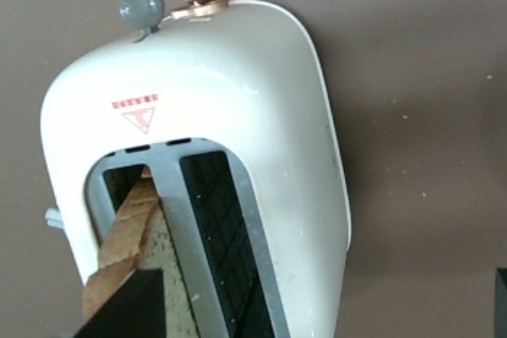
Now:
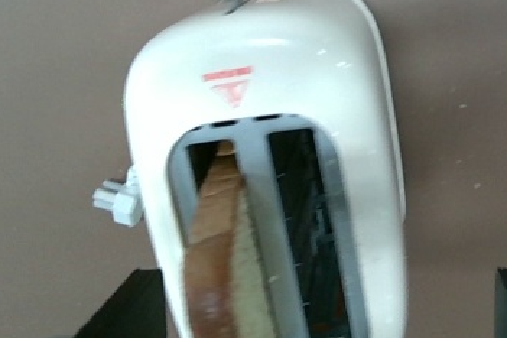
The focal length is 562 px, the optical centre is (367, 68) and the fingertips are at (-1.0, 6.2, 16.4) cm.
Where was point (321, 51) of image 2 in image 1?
[227, 76]
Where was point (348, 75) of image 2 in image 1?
[256, 99]
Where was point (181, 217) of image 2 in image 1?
[100, 240]
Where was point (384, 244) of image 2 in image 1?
[303, 261]
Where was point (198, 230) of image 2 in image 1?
[106, 255]
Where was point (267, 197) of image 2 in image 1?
[185, 218]
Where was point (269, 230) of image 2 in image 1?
[188, 250]
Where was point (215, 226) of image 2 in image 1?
[123, 250]
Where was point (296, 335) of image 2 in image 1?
out of view
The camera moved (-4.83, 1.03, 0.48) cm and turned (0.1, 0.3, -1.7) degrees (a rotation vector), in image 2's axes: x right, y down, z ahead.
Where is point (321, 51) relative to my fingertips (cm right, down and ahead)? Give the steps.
In image 1: (227, 76)
Lens distortion: small
Without the rotation = (227, 76) rotated by (-0.1, -0.3, 1.7) degrees = (224, 73)
Disparity in x = 224 - 321 = -97 px
Pixels from centre = 224 - 367 = -143 px
Depth = (focal length * move right - pixels from centre * move ahead) / disparity = (562 * (-4.83) - (-143) * 0.48) / (-97) = (-2714.46 - (-68.64)) / (-97) = -2645.82 / (-97) = 27.3 cm
Right of the camera = (x - centre x) * depth / focal length = (321 - 367) * 27.3 / 562 = -2.2 cm
Down from the camera = (y - centre y) * depth / focal length = (51 - 68) * 27.3 / 562 = -0.8 cm
Offset = (right, down, depth) - fingertips = (-2.2, -0.8, 27.3) - (-1.0, 6.2, 16.4) = (-1.2, -7.0, 10.9) cm
Between the fingers? no
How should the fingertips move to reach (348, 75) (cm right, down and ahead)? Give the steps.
In image 1: (256, 99)
Lens distortion: small
Without the rotation = (256, 99) rotated by (-0.1, -0.3, 1.7) degrees = (252, 97)
Disparity in x = 252 - 348 = -96 px
Pixels from centre = 252 - 367 = -115 px
Depth = (focal length * move right - pixels from centre * move ahead) / disparity = (562 * (-4.83) - (-115) * 0.48) / (-96) = (-2714.46 - (-55.2)) / (-96) = -2659.26 / (-96) = 27.7 cm
Right of the camera = (x - centre x) * depth / focal length = (348 - 367) * 27.7 / 562 = -0.9 cm
Down from the camera = (y - centre y) * depth / focal length = (75 - 68) * 27.7 / 562 = 0.3 cm
Offset = (right, down, depth) - fingertips = (-0.9, 0.3, 27.7) - (-1.0, 6.2, 16.4) = (0.1, -5.9, 11.3) cm
Between the fingers? no
